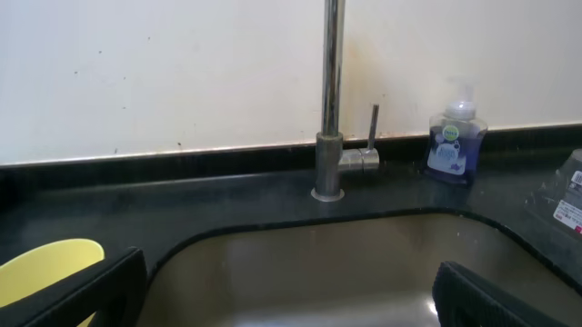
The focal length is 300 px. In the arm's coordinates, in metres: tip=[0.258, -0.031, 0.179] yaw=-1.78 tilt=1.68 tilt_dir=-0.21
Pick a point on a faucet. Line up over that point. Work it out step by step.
Faucet: at (332, 100)
Going straight down, the gripper lands: below the picture
Offset right in the picture ≈ 0.026 m
Offset up in the picture ≈ 0.266 m
Picture right, in the arm's axes = (cos(yaw), sin(yaw)) = (cos(-1.78), sin(-1.78)) = (-0.208, -0.978)
Picture up, in the arm's axes = (-sin(yaw), cos(yaw)) = (0.978, -0.208)
Move = offset right × picture right + offset up × picture up = 0.026 × (-0.208, -0.978) + 0.266 × (0.978, -0.208) = (0.255, -0.081) m
Goal = tip + move = (0.258, -0.031) + (0.255, -0.081) = (0.513, -0.112) m
Length of the move = √(0.255² + (-0.081)²) = 0.268 m
Lined up before the move (within 0.02 m)? 0.268 ≥ 0.02, so no
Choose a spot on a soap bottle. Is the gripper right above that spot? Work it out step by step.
Soap bottle: at (455, 141)
Going straight down, the gripper lands: below the picture
Offset right in the picture ≈ 0.184 m
Offset up in the picture ≈ 0.290 m
Picture right, in the arm's axes = (cos(yaw), sin(yaw)) = (cos(-1.78), sin(-1.78)) = (-0.208, -0.978)
Picture up, in the arm's axes = (-sin(yaw), cos(yaw)) = (0.978, -0.208)
Move = offset right × picture right + offset up × picture up = 0.184 × (-0.208, -0.978) + 0.290 × (0.978, -0.208) = (0.245, -0.240) m
Goal = tip + move = (0.258, -0.031) + (0.245, -0.240) = (0.503, -0.271) m
Length of the move = √(0.245² + (-0.240)²) = 0.343 m
Lined up (within 0.02 m)? 0.343 ≥ 0.02, so no
